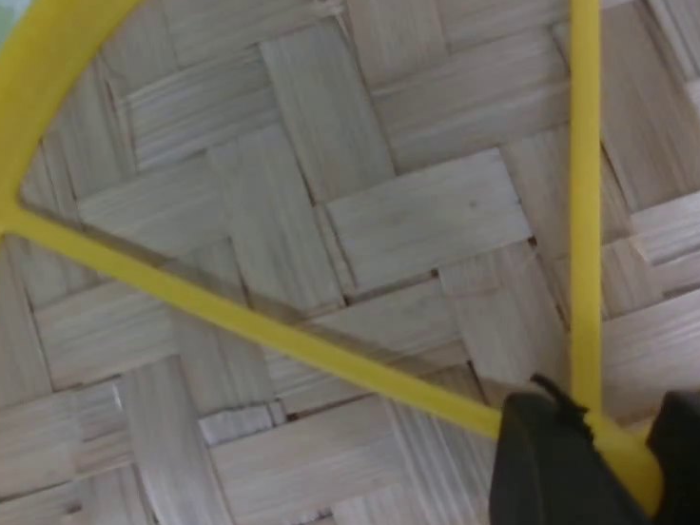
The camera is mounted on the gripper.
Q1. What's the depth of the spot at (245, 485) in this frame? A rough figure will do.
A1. 5 inches

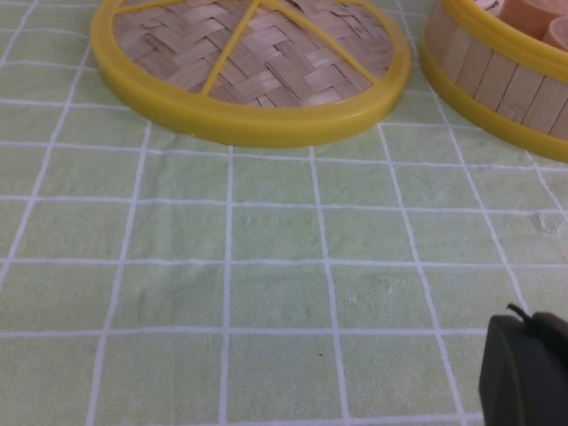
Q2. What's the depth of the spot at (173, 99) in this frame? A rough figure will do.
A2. 12 inches

